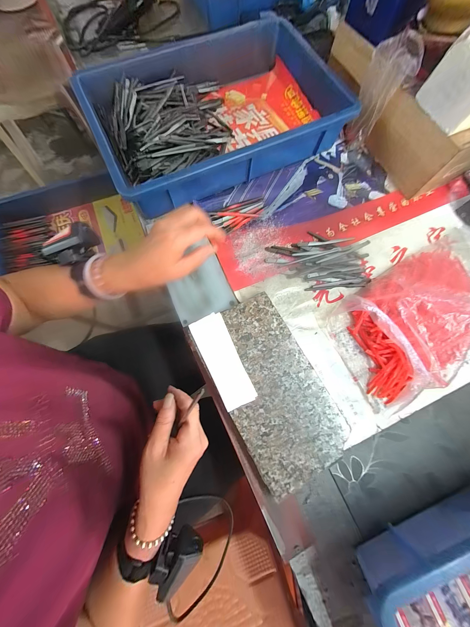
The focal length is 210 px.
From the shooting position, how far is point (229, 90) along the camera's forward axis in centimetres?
45.8

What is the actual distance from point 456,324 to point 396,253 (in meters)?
0.159

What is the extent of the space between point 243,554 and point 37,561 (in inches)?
15.85

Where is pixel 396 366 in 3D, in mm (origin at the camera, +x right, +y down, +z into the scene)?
(233, 76, 303)

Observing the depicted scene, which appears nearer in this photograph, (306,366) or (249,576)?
(306,366)

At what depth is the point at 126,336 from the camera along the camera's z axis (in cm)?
45.1

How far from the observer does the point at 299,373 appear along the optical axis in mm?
296

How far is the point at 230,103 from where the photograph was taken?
453 millimetres

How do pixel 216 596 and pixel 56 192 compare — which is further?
pixel 56 192

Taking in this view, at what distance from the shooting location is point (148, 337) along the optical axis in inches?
17.93

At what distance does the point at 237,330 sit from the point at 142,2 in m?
0.835

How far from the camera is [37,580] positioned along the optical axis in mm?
175

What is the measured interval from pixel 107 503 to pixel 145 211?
0.418m

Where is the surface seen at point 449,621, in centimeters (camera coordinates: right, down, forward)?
(25.5, 36.5, 24.9)

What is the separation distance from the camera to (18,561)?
0.575ft

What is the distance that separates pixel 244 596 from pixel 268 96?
1023 millimetres

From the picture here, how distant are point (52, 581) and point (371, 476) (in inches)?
14.17

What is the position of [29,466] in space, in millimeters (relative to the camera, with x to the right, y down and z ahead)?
(-217, 161, 222)

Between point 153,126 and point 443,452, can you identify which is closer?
point 443,452

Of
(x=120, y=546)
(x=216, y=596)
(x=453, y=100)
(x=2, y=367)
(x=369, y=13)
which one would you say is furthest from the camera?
(x=216, y=596)

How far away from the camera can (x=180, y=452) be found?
22.6 cm

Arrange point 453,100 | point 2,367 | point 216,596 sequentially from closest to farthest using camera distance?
point 2,367 → point 453,100 → point 216,596

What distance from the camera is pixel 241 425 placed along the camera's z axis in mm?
276
